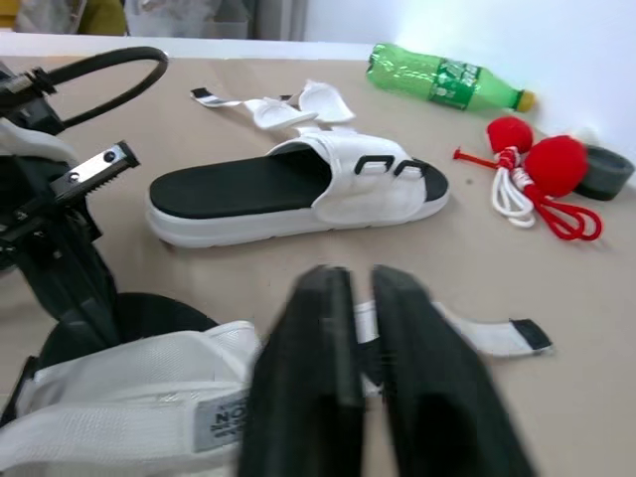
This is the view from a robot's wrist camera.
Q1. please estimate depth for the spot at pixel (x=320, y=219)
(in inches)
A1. about 11.9 inches

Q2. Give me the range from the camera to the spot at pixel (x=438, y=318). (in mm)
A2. about 75 millimetres

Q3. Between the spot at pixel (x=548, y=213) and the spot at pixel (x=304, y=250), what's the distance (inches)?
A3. about 10.6 inches

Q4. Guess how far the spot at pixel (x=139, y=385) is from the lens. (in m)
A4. about 0.165 metres

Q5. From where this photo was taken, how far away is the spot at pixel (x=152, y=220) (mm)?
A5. about 272 millimetres

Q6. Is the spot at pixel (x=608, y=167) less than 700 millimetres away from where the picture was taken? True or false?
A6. true

